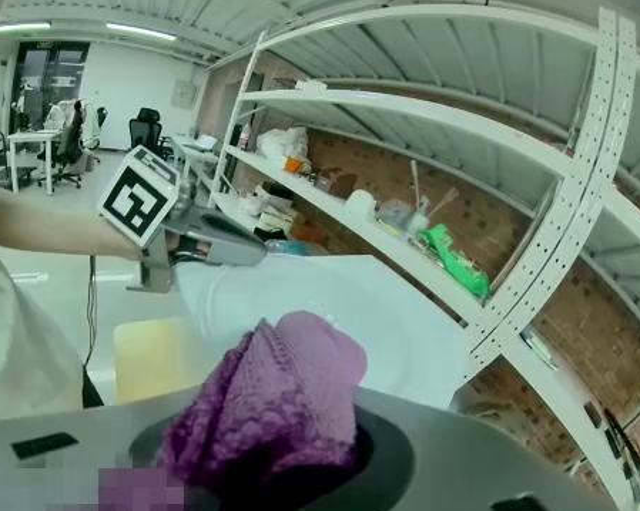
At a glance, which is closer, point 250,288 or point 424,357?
point 250,288

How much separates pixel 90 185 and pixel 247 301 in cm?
391.3

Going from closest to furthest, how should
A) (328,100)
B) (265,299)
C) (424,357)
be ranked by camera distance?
(265,299) < (424,357) < (328,100)

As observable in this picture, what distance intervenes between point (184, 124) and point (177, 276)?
6.034 metres

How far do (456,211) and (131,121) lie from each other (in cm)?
368.0

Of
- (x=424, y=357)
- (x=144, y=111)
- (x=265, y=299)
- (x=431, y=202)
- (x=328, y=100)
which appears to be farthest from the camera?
(x=144, y=111)

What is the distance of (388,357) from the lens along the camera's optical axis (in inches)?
9.33

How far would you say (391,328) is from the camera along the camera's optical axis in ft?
0.968

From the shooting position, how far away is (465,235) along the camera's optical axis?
1075mm

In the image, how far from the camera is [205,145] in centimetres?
282.1

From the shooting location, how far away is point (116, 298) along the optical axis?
1.060 meters

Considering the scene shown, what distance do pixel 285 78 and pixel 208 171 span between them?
2.476 m

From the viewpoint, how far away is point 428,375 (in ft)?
0.788

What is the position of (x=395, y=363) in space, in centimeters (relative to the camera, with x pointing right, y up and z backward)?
(9.2, -12.3, -23.3)

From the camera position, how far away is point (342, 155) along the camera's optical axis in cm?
160.3

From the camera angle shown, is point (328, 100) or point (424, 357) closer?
point (424, 357)

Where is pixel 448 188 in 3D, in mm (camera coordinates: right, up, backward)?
(713, 369, -1127)

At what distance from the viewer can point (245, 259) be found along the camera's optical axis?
25.2cm

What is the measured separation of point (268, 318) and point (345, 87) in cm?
196.8

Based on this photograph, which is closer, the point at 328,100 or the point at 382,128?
the point at 328,100

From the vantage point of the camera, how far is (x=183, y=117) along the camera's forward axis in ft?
13.504

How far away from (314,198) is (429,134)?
558mm

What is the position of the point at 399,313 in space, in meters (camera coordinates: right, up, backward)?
(0.132, -0.093, -0.344)
